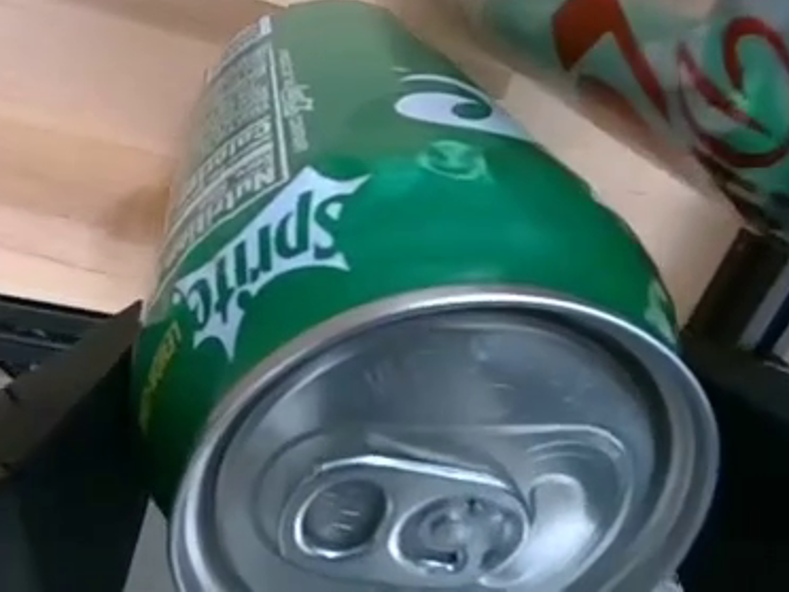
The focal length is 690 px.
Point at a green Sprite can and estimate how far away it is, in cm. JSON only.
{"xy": [387, 255], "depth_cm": 6.4}
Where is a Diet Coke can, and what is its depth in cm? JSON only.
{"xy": [662, 22], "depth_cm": 7.6}
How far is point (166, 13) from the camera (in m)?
0.16
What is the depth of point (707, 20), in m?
0.07
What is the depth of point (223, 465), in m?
0.07
